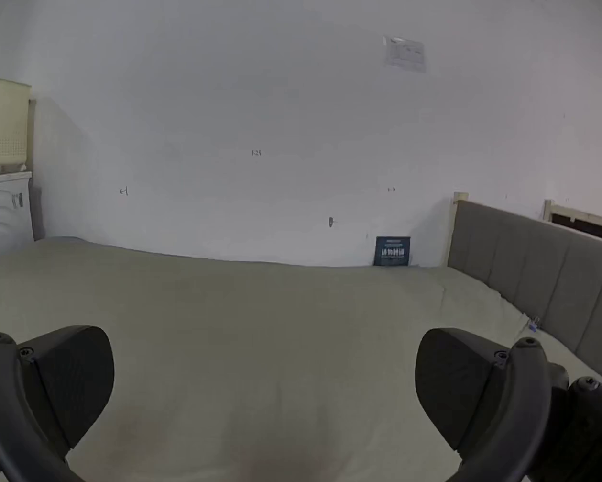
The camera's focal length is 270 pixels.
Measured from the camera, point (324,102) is 105.4 cm away.
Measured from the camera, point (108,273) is 83.5 cm away.
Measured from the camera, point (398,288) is 96.9 cm away.
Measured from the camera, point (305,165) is 112.2 cm away.
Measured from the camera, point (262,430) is 39.4 cm away.
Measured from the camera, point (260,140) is 107.9 cm away.
